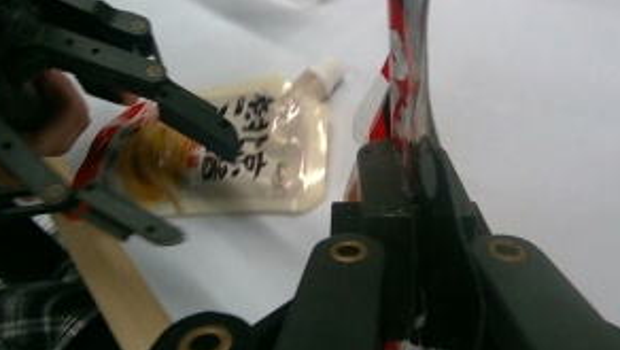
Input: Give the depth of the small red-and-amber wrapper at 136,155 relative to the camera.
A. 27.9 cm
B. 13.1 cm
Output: A
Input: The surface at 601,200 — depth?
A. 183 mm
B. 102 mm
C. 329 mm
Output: A
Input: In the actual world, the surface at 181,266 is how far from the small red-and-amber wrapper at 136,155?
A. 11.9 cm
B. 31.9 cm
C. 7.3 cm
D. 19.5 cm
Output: C
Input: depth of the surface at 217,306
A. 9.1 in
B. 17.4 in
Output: A
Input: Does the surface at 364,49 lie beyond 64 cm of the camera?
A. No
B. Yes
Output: A
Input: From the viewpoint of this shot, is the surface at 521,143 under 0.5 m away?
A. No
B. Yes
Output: B
